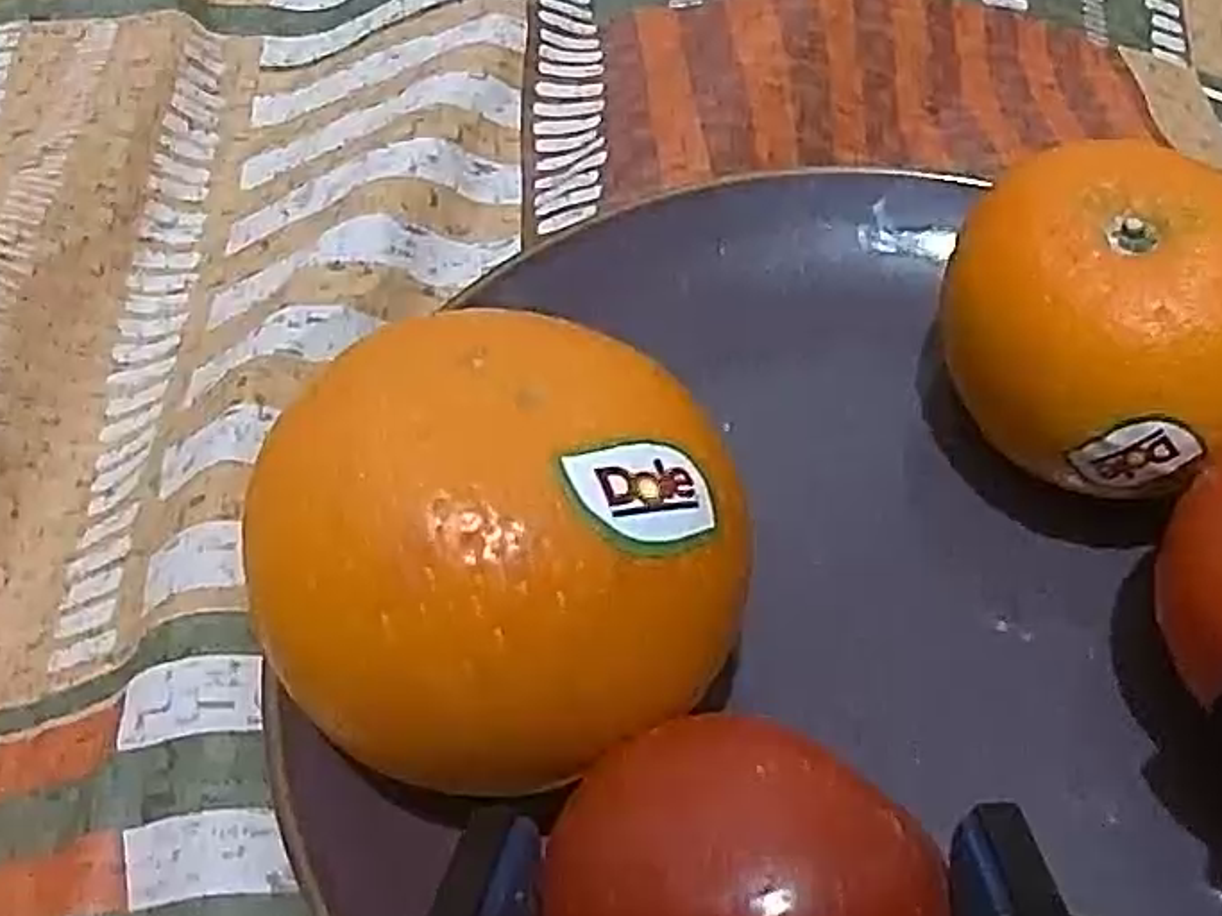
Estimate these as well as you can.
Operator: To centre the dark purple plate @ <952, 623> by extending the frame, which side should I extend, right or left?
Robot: right
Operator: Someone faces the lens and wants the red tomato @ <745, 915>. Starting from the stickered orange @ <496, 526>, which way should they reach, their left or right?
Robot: left
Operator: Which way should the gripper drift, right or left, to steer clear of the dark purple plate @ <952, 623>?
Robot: left
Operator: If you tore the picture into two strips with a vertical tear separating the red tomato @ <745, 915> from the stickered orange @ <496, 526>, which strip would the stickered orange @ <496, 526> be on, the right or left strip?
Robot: left
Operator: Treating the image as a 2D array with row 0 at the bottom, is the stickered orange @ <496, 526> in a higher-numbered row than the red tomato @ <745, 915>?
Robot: yes
